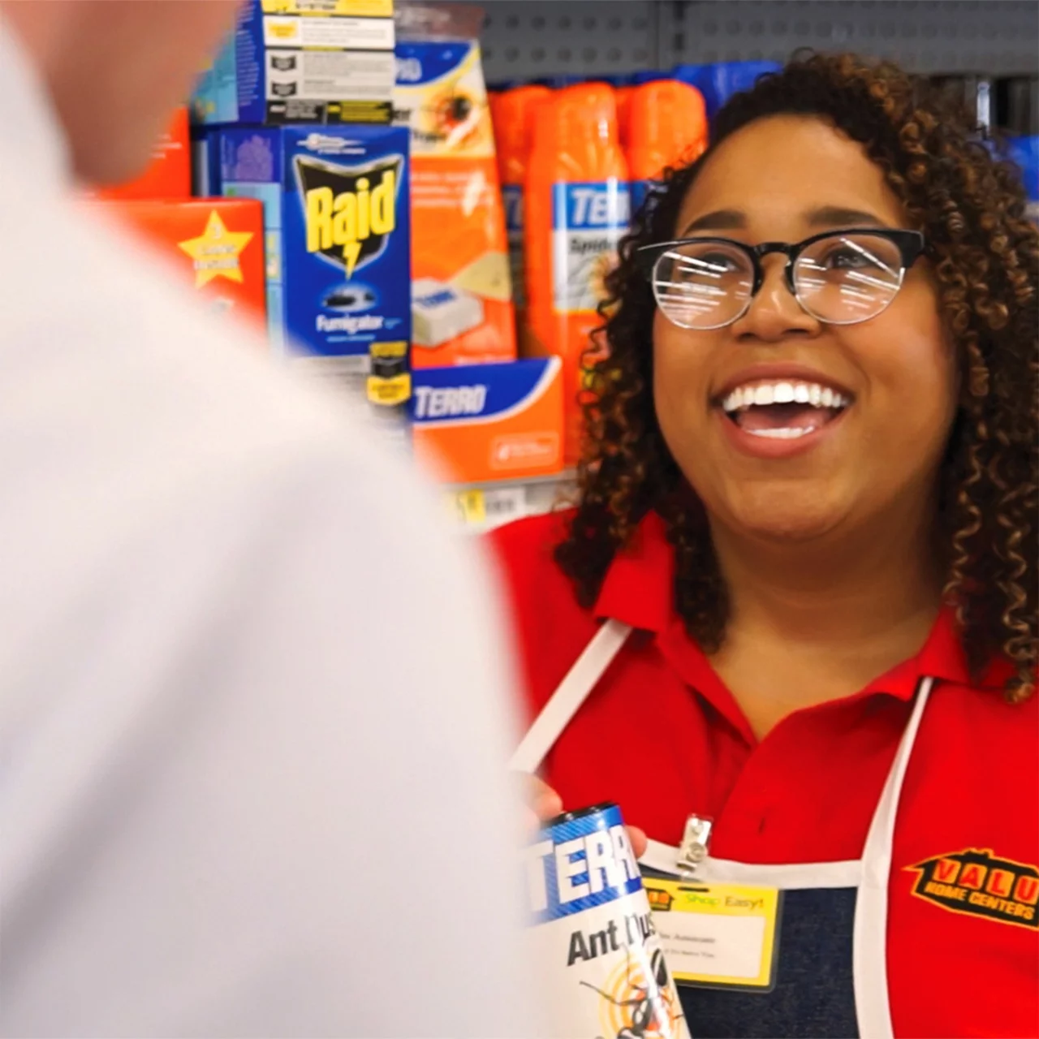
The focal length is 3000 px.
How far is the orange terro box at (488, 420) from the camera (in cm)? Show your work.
Endpoints: (412, 420), (565, 420)
Real size ≈ 8.5 cm
Size in pixels = 565 - 412 = 153 px
Depth = focal length * real size / size in pixels = 3000 * 8.5 / 153 = 166.7 cm
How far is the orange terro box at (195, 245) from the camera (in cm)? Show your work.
Endpoints: (104, 207), (262, 208)
Real size ≈ 8.2 cm
Size in pixels = sqrt((262 - 104)^2 + (208 - 207)^2) = 158 px
Depth = focal length * real size / size in pixels = 3000 * 8.2 / 158 = 155.7 cm
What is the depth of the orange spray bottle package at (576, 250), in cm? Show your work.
Endpoints: (574, 87), (574, 461)
Real size ≈ 21.6 cm
Size in pixels = 461 - 87 = 374 px
Depth = focal length * real size / size in pixels = 3000 * 21.6 / 374 = 173.3 cm
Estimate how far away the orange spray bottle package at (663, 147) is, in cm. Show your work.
Endpoints: (635, 86), (635, 211)
Real size ≈ 7.3 cm
Size in pixels = 211 - 86 = 125 px
Depth = focal length * real size / size in pixels = 3000 * 7.3 / 125 = 175.2 cm
